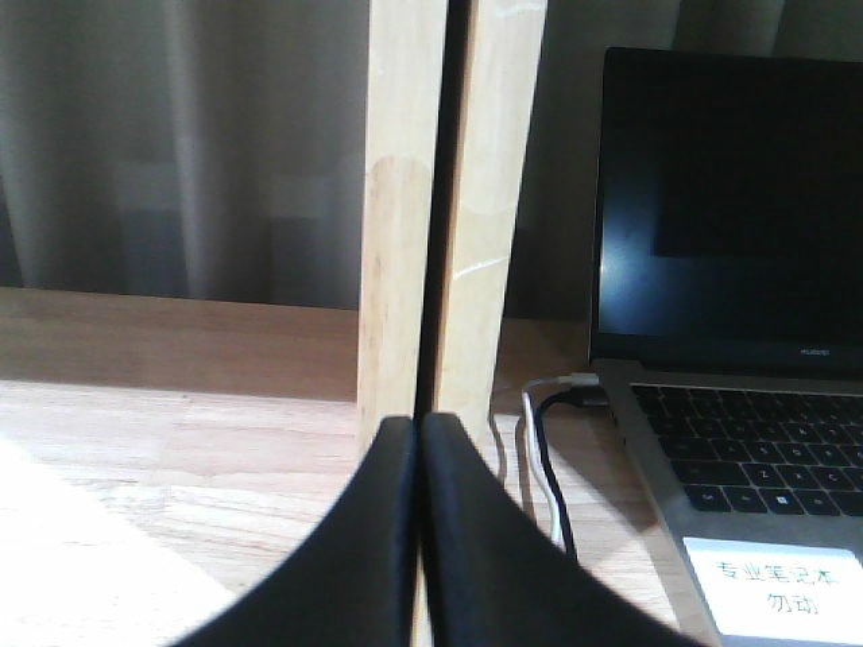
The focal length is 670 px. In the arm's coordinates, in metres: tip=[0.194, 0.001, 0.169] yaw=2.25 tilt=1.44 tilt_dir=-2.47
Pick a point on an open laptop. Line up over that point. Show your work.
Open laptop: at (734, 268)
Spot straight below the gripper: below the image
Offset right in the image ≈ 0.222 m
Offset up in the image ≈ 0.303 m
Image right, in the arm's axes = (cos(yaw), sin(yaw)) = (cos(2.25), sin(2.25)) = (-0.628, 0.778)
Image up, in the arm's axes = (-sin(yaw), cos(yaw)) = (-0.778, -0.628)
Move = offset right * image right + offset up * image up = 0.222 * (-0.628, 0.778) + 0.303 * (-0.778, -0.628) = (-0.375, -0.018) m
Goal = tip + move = (0.194, 0.001) + (-0.375, -0.018) = (-0.181, -0.017) m
Distance to move = sqrt((-0.375)^2 + (-0.018)^2) = 0.375 m
Lined up before the move (within 0.02 m)? 0.375 >= 0.02, so no
